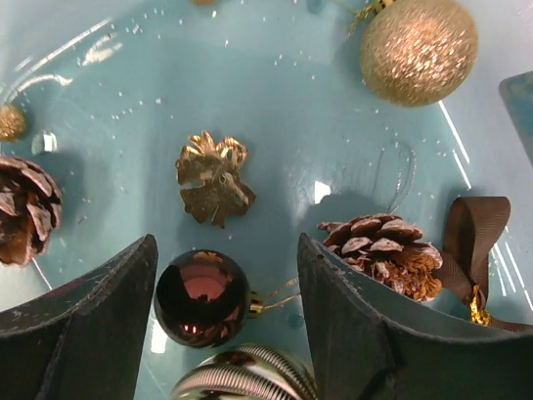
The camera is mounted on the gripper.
Operator: Is nudging the pine cone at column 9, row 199 to the left in the camera frame the way to close the gap between it and the gripper?
Robot: no
Operator: In the camera image, which way should you not move to go from the brown ball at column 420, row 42 toward the pine cone, right or left?
Robot: right
Operator: If pixels are streamed from the bottom row upward, does the brown ball arrive after the pine cone?
Robot: yes
Operator: Which has less clearance from the photo's top edge, the brown ball or the pine cone?
Robot: the brown ball
